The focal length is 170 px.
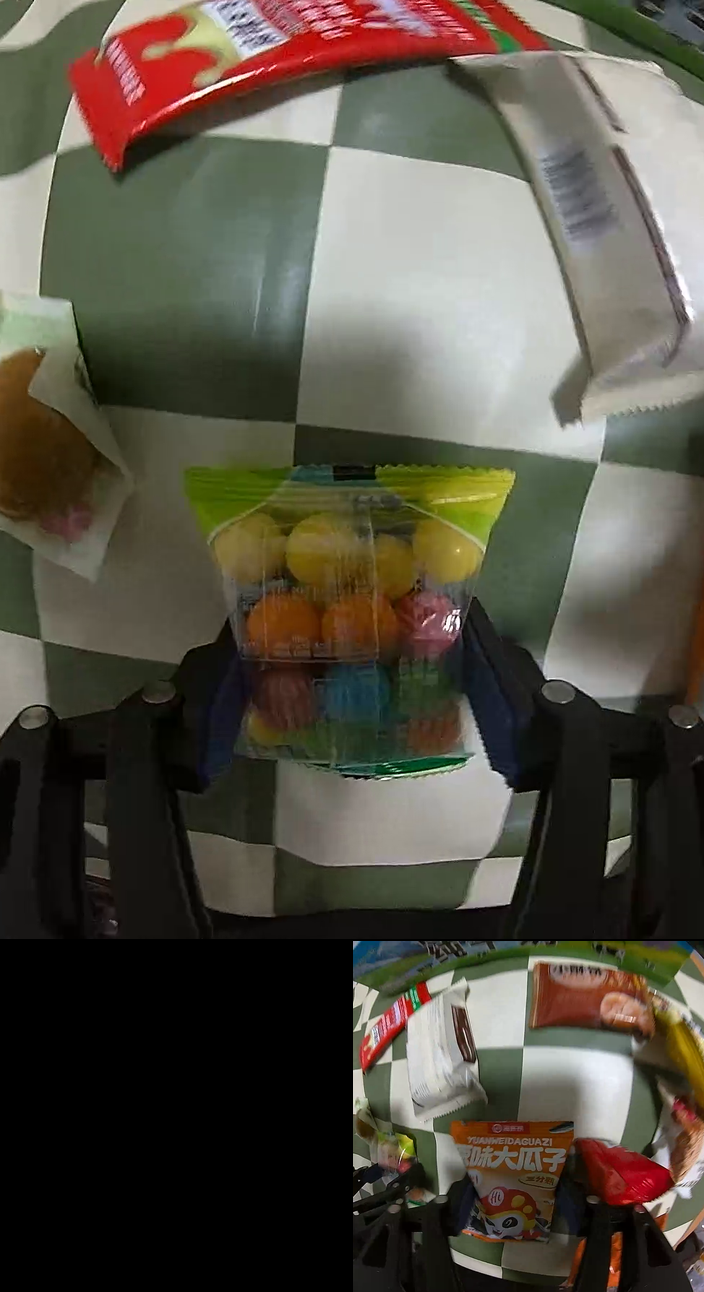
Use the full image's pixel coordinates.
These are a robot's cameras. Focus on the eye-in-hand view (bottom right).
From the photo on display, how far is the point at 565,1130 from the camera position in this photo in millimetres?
90

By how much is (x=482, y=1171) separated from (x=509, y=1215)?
0.036m

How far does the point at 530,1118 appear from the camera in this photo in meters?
0.115

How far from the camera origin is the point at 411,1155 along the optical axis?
130 mm

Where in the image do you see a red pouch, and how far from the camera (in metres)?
(620, 1175), 0.078 metres

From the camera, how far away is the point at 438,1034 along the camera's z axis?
0.329 feet

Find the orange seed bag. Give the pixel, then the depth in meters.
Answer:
[512,1173], 0.090 meters

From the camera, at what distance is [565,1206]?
0.083 metres

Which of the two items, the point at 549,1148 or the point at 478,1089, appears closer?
the point at 549,1148

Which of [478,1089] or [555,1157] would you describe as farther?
[478,1089]

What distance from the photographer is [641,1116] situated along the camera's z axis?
0.102 metres

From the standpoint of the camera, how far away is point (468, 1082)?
0.353 feet

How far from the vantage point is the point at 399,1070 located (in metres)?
0.131

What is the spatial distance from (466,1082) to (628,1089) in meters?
0.112

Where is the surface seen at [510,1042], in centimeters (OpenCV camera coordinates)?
(-1.2, -5.3, 11.0)

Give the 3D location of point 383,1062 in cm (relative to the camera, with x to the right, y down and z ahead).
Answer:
(-17.0, -6.9, 13.4)

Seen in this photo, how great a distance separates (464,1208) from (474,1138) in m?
0.041

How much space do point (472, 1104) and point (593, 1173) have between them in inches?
3.82
